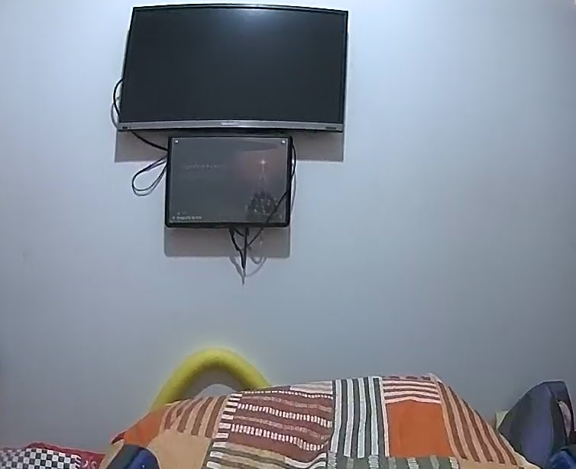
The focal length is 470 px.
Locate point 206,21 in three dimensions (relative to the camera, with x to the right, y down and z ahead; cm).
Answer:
(-28.6, -71.2, 144.3)

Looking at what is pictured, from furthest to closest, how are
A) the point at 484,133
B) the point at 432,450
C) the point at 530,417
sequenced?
1. the point at 484,133
2. the point at 530,417
3. the point at 432,450

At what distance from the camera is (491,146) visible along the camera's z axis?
63.66 inches

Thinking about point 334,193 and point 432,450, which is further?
point 334,193

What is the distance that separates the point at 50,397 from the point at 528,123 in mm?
2065

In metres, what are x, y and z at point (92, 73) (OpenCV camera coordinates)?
(-0.686, -0.577, 1.475)

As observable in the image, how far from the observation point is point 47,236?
4.835 feet

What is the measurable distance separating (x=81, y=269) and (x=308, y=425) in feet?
3.45

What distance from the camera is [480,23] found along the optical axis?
1602 millimetres

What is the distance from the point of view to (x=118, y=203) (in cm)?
149.8

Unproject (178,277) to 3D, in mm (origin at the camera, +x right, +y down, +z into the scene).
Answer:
(-364, 133, 1525)

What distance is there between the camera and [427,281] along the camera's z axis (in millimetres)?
1606

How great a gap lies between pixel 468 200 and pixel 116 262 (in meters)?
1.25

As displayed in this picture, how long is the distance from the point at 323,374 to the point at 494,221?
0.84 metres

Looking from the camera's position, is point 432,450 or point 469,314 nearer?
point 432,450

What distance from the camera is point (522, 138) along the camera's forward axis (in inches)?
64.16

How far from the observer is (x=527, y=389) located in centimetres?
166.8

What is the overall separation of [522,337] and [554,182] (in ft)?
2.10

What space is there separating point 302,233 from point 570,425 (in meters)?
1.21

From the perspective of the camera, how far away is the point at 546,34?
5.357ft

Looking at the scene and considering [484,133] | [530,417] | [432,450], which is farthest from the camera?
[484,133]

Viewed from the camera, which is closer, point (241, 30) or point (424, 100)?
point (241, 30)

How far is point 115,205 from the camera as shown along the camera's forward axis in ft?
4.91
